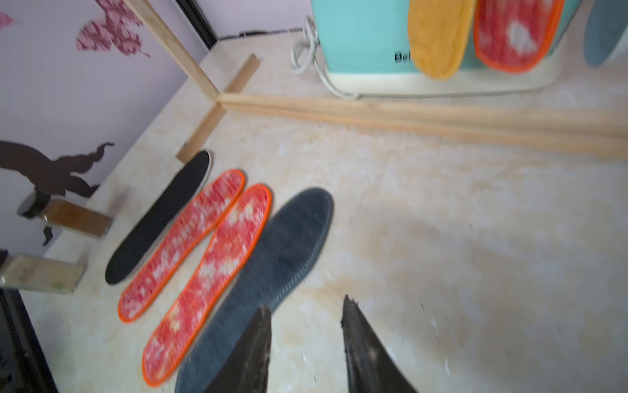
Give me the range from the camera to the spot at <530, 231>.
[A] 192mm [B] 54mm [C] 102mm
[A] 192mm
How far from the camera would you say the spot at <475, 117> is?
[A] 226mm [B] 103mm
[A] 226mm
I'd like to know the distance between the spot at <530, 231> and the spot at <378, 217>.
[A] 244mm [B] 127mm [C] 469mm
[B] 127mm
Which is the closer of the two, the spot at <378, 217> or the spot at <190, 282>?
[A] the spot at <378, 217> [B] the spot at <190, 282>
[A] the spot at <378, 217>
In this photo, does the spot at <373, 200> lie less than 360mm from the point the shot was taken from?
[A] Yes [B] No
[A] Yes
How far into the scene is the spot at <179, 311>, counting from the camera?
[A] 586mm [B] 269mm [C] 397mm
[B] 269mm
